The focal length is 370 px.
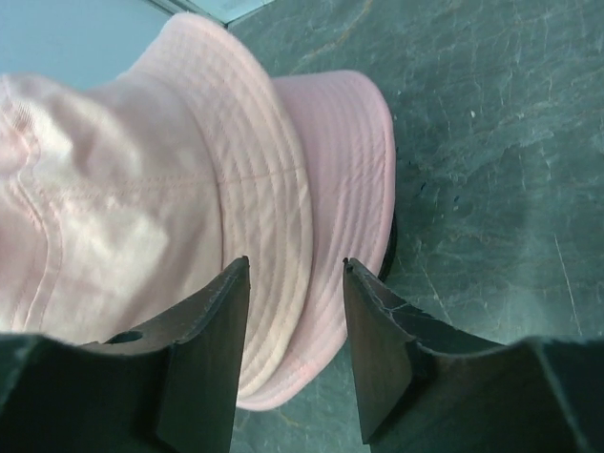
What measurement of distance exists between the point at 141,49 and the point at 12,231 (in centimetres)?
58.3

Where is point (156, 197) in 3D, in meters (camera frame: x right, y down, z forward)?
(-0.067, -0.013, 0.170)

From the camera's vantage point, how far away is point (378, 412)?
0.277ft

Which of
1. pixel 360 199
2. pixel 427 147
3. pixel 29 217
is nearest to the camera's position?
pixel 29 217

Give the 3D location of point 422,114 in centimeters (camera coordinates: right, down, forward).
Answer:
(10.4, -9.6, 32.0)

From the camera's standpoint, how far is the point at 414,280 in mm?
295

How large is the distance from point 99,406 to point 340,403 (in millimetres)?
315

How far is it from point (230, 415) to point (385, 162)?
0.154 metres

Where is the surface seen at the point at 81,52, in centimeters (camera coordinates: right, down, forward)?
(-34.4, -27.1, 57.4)

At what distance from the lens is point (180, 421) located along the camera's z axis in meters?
0.066

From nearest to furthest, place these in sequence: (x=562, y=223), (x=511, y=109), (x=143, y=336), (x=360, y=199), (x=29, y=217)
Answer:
(x=143, y=336) → (x=29, y=217) → (x=360, y=199) → (x=562, y=223) → (x=511, y=109)

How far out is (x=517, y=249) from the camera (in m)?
0.245

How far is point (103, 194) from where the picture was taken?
0.534 ft

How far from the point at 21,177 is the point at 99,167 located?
1.26 inches

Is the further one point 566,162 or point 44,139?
point 566,162

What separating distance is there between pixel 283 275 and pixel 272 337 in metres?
0.039

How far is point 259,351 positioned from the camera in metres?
0.213

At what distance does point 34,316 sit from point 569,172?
303 millimetres

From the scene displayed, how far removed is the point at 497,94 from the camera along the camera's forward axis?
276 mm

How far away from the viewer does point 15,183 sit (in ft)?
0.516

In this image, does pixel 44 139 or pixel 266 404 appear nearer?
pixel 44 139

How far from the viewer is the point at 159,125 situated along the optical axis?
180 mm
